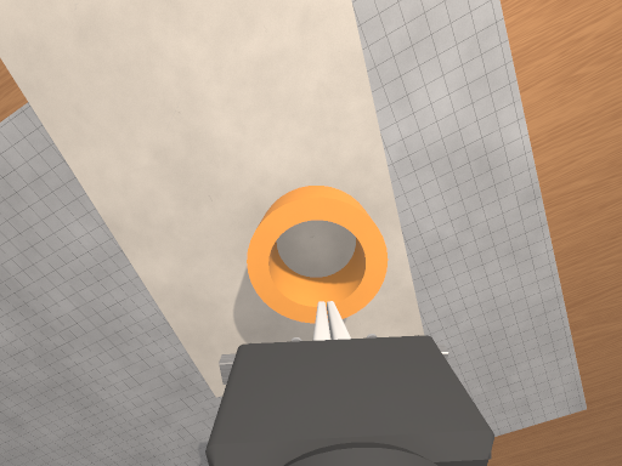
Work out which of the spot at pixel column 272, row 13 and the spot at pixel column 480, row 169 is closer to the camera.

spot at pixel column 272, row 13

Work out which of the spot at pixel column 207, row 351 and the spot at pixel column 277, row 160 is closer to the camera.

spot at pixel column 277, row 160

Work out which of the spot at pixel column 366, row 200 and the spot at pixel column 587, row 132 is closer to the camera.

spot at pixel column 366, row 200

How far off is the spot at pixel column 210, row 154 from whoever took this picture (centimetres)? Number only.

21.9

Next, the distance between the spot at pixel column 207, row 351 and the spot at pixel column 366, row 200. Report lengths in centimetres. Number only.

24.3

